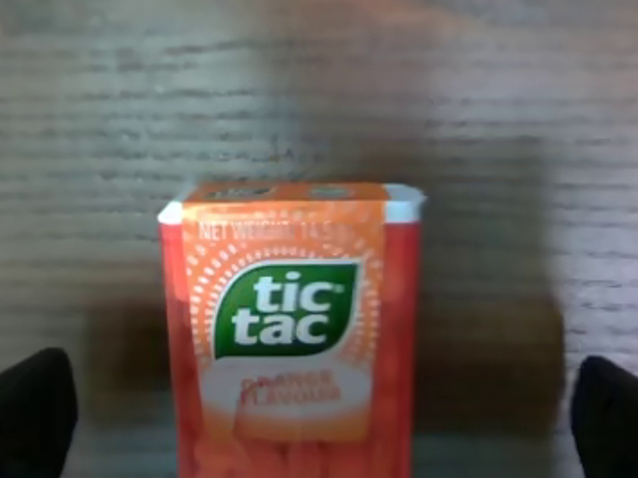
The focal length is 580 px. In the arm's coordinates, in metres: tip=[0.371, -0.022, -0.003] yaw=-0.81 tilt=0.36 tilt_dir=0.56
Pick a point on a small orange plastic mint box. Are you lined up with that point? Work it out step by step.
Small orange plastic mint box: pixel (293, 327)
Going straight down, the gripper lands at: (312, 391)
Error right in the picture ≈ -0.002 m
Error up in the picture ≈ 0.015 m
Picture right, in the arm's axes = (cos(yaw), sin(yaw)) = (cos(-0.81), sin(-0.81)) = (0.689, -0.724)
Picture up, in the arm's axes = (-sin(yaw), cos(yaw)) = (0.724, 0.689)
Move = error right * picture right + error up * picture up = -0.002 * (0.689, -0.724) + 0.015 * (0.724, 0.689) = (0.009, 0.012) m
Target = tip + move = (0.371, -0.022) + (0.009, 0.012) = (0.380, -0.010) m
Length of the move = sqrt(0.009^2 + 0.012^2) = 0.015 m
Lined up (within 0.02 m)? 0.015 < 0.02, so yes
